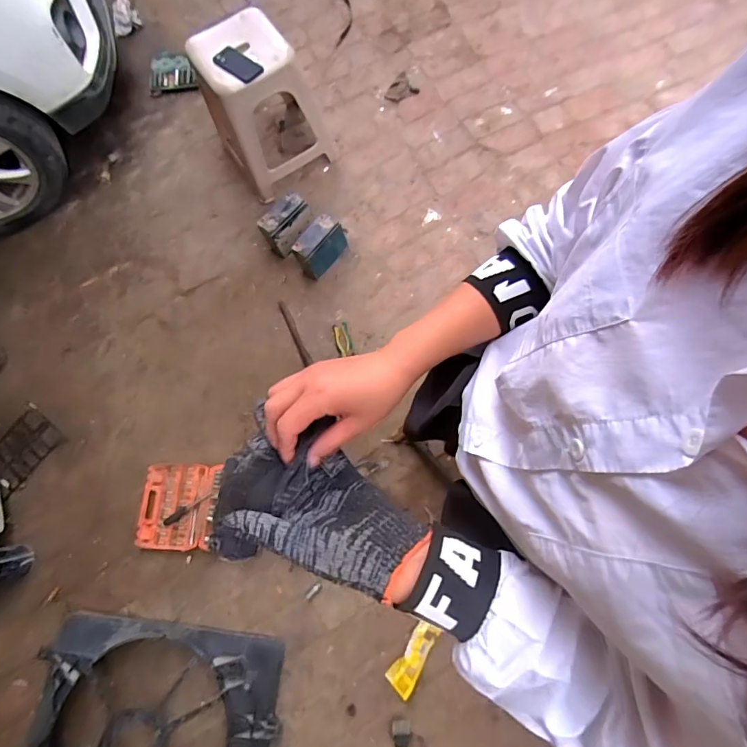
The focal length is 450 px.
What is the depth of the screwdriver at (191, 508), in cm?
137.4
